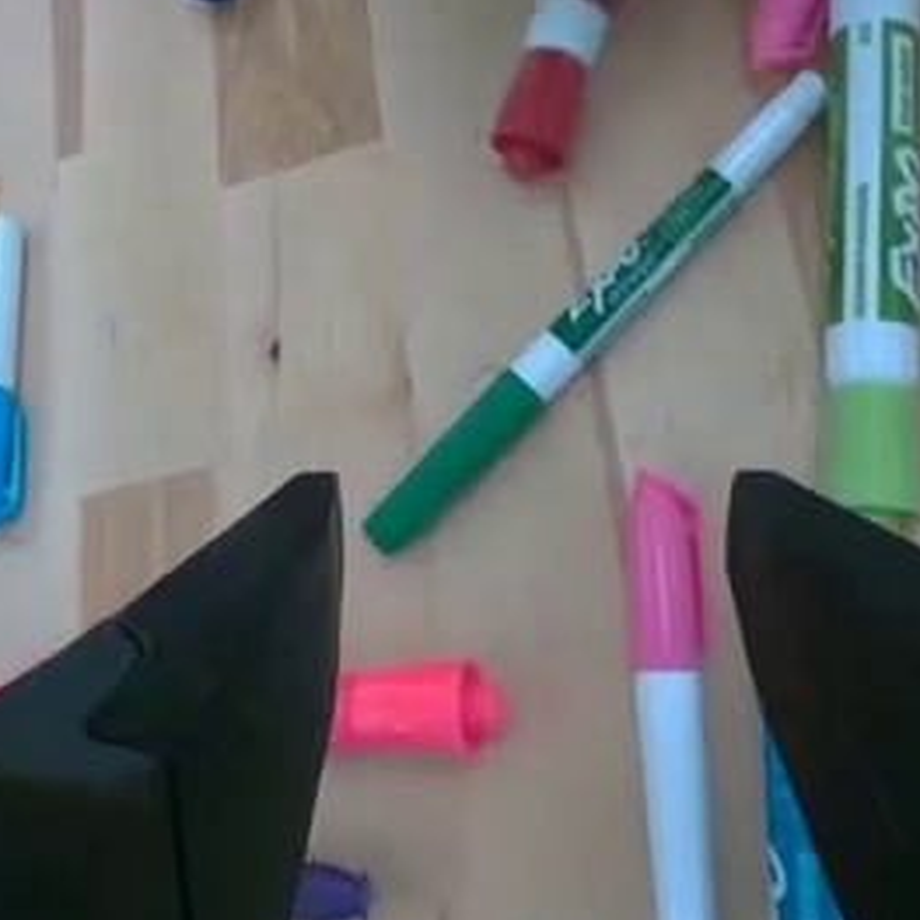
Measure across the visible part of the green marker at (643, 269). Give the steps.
Actual span: about 13.3 cm
Endpoints: (375, 543), (824, 87)
Span in the image = sqrt((824 - 375)^2 + (543 - 87)^2) = 640 px
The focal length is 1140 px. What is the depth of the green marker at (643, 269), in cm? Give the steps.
Depth = focal length * actual span / span in the image = 1140 * 13.3 / 640 = 23.7 cm
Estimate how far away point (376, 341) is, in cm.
26.2
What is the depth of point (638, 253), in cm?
23.7
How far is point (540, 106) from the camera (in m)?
0.25
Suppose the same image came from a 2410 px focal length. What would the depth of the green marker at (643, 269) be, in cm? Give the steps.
Depth = focal length * actual span / span in the image = 2410 * 13.3 / 640 = 50.1 cm
